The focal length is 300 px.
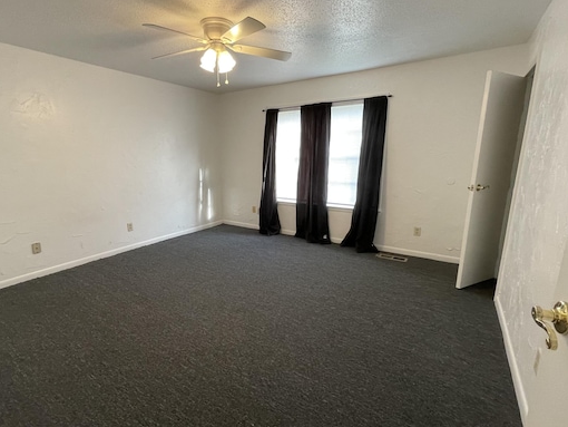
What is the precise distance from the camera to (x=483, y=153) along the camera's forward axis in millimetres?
2677

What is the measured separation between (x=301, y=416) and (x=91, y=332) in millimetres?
1548

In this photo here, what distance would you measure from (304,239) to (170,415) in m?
3.19

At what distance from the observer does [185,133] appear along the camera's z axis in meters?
4.36

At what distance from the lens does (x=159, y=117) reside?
12.9 ft

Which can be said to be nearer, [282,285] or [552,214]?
[552,214]

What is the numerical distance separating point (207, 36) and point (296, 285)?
7.33 feet

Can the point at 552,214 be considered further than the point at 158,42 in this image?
No

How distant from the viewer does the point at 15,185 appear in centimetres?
265

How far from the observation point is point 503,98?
266cm

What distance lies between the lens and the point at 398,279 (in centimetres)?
310

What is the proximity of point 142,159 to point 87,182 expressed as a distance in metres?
0.75

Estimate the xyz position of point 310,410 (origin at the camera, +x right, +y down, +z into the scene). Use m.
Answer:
(0.12, 0.98, 1.51)

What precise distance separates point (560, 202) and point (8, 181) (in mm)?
4007

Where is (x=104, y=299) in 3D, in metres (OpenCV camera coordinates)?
(-1.56, 0.74, 2.47)

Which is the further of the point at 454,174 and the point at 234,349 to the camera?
the point at 454,174

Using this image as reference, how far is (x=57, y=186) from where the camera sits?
2.98 meters

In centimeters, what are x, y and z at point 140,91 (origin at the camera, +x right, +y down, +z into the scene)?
(-182, -154, 365)

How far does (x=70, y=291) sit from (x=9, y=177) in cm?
122

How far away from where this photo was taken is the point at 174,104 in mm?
4120

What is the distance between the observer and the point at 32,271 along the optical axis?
284cm

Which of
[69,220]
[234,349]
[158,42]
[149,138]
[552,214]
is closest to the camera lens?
[552,214]

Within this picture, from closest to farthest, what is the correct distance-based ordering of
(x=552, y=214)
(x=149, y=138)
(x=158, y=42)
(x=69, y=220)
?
1. (x=552, y=214)
2. (x=158, y=42)
3. (x=69, y=220)
4. (x=149, y=138)
